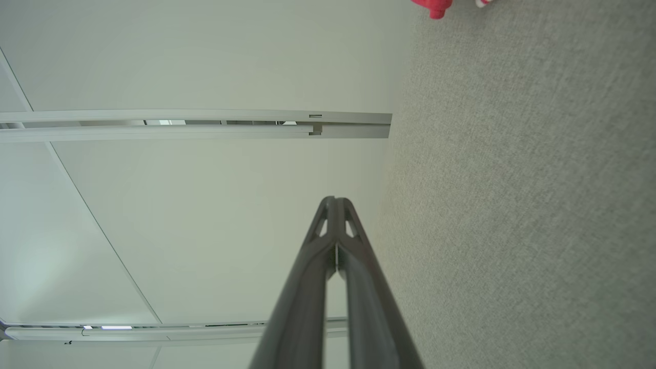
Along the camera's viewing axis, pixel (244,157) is 29.2 inches out.
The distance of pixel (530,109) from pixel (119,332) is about 64.3 inches.
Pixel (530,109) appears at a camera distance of 5.6 inches.
